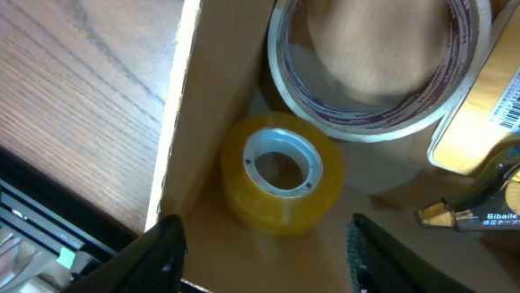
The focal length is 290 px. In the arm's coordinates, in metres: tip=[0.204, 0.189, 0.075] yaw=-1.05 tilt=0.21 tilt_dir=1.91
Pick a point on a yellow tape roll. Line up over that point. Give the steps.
Yellow tape roll: pixel (284, 172)
Spot straight below the gripper: (278, 186)
Offset right in the picture ~ -0.002 m
Offset up in the picture ~ -0.009 m (measured in the arm's xy plane; from this camera angle, the point appears above the landing spot)
Picture right, in the arm's axes = (cos(yaw), sin(yaw)) = (cos(-1.05), sin(-1.05)) = (0.498, -0.867)
Picture up, in the arm's axes = (-sin(yaw), cos(yaw)) = (0.867, 0.498)
Move = offset right * picture right + offset up * picture up = -0.002 * (0.498, -0.867) + (-0.009) * (0.867, 0.498) = (-0.009, -0.003) m
Target = tip + move = (0.204, 0.189) + (-0.009, -0.003) = (0.195, 0.186) m
Length of the move = sqrt((-0.009)**2 + (-0.003)**2) = 0.009 m
Lined up already (within 0.02 m)? 0.009 < 0.02, so yes
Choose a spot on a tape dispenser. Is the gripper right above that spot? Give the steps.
Tape dispenser: pixel (507, 164)
Spot straight below the gripper: (278, 186)
Offset right in the picture ~ 0.097 m
Offset up in the picture ~ 0.008 m
Picture right, in the arm's axes = (cos(yaw), sin(yaw)) = (cos(-1.05), sin(-1.05)) = (0.498, -0.867)
Picture up, in the arm's axes = (-sin(yaw), cos(yaw)) = (0.867, 0.498)
Move = offset right * picture right + offset up * picture up = 0.097 * (0.498, -0.867) + 0.008 * (0.867, 0.498) = (0.055, -0.080) m
Target = tip + move = (0.204, 0.189) + (0.055, -0.080) = (0.259, 0.109) m
Length of the move = sqrt(0.055**2 + (-0.080)**2) = 0.097 m
Lined up (within 0.02 m)? 0.097 >= 0.02, so no
